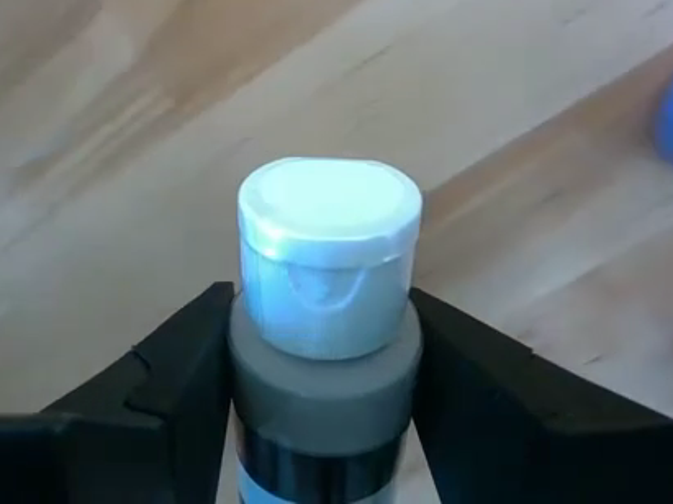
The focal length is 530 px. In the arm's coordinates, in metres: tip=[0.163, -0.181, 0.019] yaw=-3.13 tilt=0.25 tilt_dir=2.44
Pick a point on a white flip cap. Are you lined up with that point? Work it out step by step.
White flip cap: pixel (326, 249)
Going straight down, the gripper lands at: (315, 306)
Gap right in the image ≈ -0.008 m (as if seen from straight overhead; perspective puts the point's pixel right of the landing spot)
Gap up in the image ≈ 0.031 m
Image right, in the arm's axes = (cos(yaw), sin(yaw)) = (cos(-3.13), sin(-3.13)) = (-1.000, -0.012)
Image up, in the arm's axes = (-sin(yaw), cos(yaw)) = (0.012, -1.000)
Move = gap right · image right + gap up · image up = -0.008 · (-1.000, -0.012) + 0.031 · (0.012, -1.000) = (0.008, -0.031) m
Goal = tip + move = (0.163, -0.181) + (0.008, -0.031) = (0.171, -0.212) m
Length of the move = √(0.008² + (-0.031)²) = 0.032 m
Lined up (within 0.02 m)? 0.032 ≥ 0.02, so no
